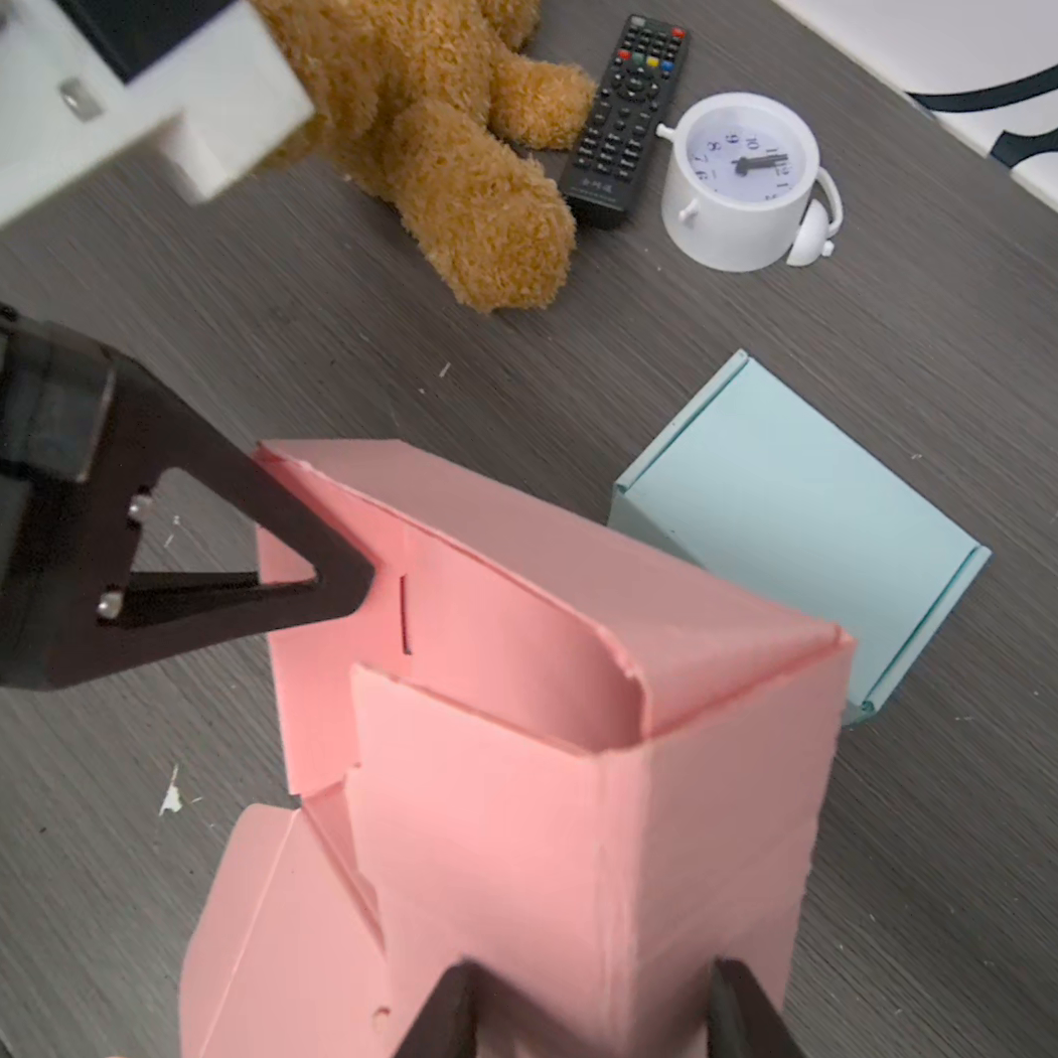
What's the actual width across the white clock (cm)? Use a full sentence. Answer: The real-world width of the white clock is close to 9.4 cm.
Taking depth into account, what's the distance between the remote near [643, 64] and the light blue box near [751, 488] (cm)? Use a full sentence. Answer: The distance of the remote near [643, 64] from the light blue box near [751, 488] is about 30.9 cm.
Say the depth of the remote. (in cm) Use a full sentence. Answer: The camera is separated from the remote by 44.4 cm.
